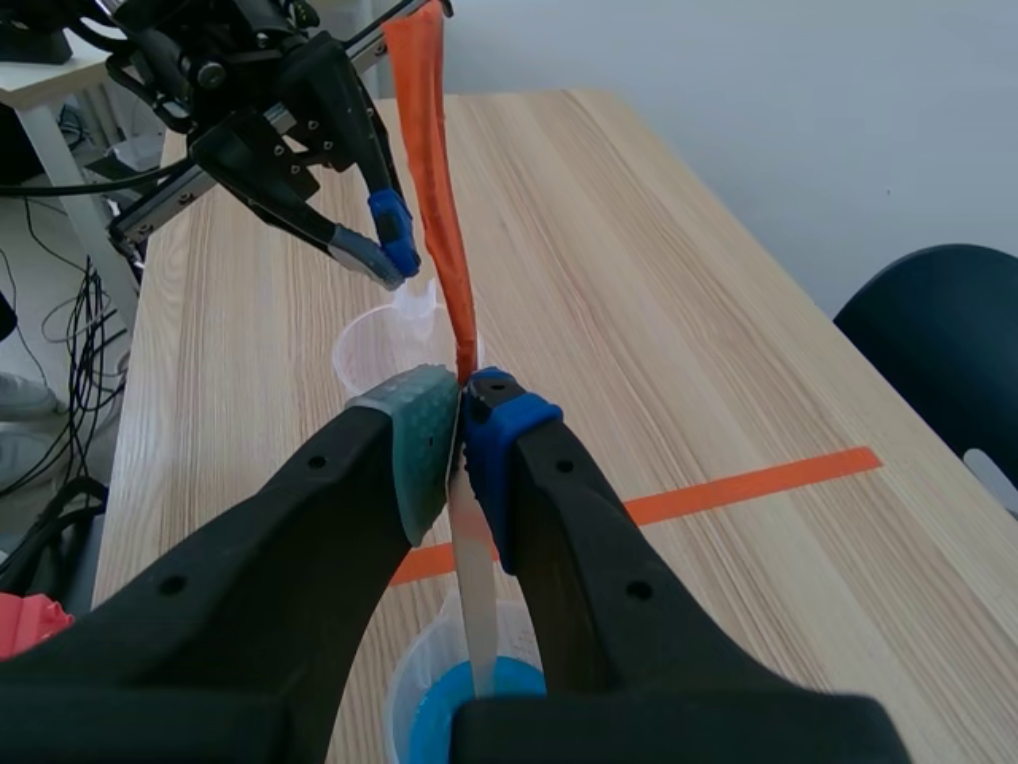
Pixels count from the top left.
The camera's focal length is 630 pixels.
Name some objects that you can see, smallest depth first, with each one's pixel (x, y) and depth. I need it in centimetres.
1. clear plastic cup: [433, 656]; 28.7 cm
2. orange tape strip: [438, 559]; 38.9 cm
3. clear plastic cup: [409, 331]; 42.5 cm
4. dark blue chair: [940, 323]; 55.5 cm

